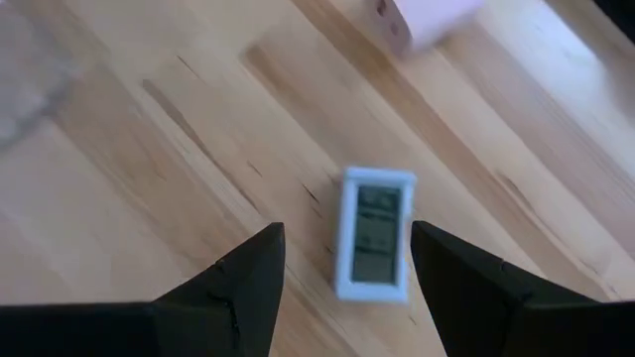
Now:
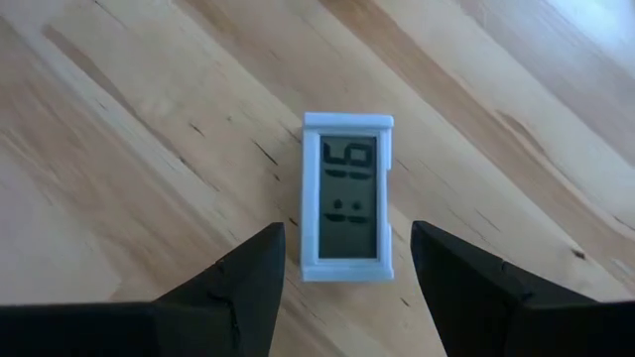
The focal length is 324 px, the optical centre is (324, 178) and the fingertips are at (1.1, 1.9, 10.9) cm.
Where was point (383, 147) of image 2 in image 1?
[405, 197]
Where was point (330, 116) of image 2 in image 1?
[367, 171]
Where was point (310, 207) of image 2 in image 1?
[345, 240]
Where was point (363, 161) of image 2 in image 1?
[389, 206]
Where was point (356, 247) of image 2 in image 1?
[379, 274]
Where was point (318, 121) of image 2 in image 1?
[358, 174]
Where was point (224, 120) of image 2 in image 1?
[279, 164]
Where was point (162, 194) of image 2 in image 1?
[226, 221]
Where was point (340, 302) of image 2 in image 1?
[364, 318]
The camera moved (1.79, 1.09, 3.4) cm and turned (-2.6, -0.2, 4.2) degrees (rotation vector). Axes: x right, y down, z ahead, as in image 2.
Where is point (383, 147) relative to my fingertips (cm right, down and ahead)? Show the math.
Same point in image 1: (405, 197)
Lens distortion: small
Corrected for the turn = (405, 197) rotated by (2.6, 0.2, -4.2) degrees = (407, 176)
Disparity in y = 176 - 147 = 29 px
Pixels from centre = 176 - 178 = -2 px
Depth = (focal length × move down - pixels from centre × move ahead) / disparity = (324 × 1.09 - (-2) × 3.4) / 29 = (353.16 - (-6.8)) / 29 = 359.96 / 29 = 12.4 cm
Right of the camera = (x - centre x) × depth / focal length = (383 - 324) × 12.4 / 324 = 2.3 cm
Down from the camera = (y - centre y) × depth / focal length = (147 - 178) × 12.4 / 324 = -1.2 cm
Offset = (right, down, depth) - fingertips = (2.3, -1.2, 12.4) - (1.1, 1.9, 10.9) = (1.2, -3.1, 1.5) cm
Between the fingers? no
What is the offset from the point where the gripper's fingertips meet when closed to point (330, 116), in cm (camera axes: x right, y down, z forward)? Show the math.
Same point in image 1: (367, 171)
Lens distortion: small
Corrected for the turn = (367, 171) rotated by (2.6, 0.2, -4.2) degrees = (367, 153)
Disparity in x = 367 - 330 = 37 px
Pixels from centre = 367 - 324 = 43 px
Depth = (focal length × move right - pixels from centre × move ahead) / disparity = (324 × 1.79 - 43 × 3.4) / 37 = (579.96 - 146.2) / 37 = 433.76 / 37 = 11.7 cm
Right of the camera = (x - centre x) × depth / focal length = (330 - 324) × 11.7 / 324 = 0.2 cm
Down from the camera = (y - centre y) × depth / focal length = (116 - 178) × 11.7 / 324 = -2.2 cm
Offset = (right, down, depth) - fingertips = (0.2, -2.2, 11.7) - (1.1, 1.9, 10.9) = (-0.9, -4.1, 0.8) cm
Between the fingers? no
